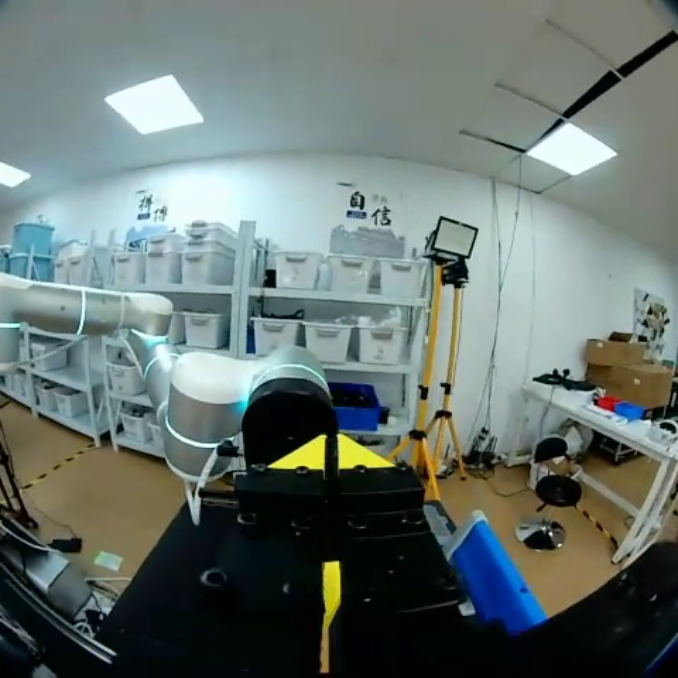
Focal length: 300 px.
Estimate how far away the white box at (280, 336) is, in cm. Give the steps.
Physical span ≈ 25.9 cm
Endpoints: (254, 336), (297, 336)
Span in pixels = 297 − 254 = 43 px
Distance = focal length × physical span / span in pixels = 300 × 25.9 / 43 = 180.7 cm
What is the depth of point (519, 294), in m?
2.333
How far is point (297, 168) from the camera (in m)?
2.260
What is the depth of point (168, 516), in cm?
134.0
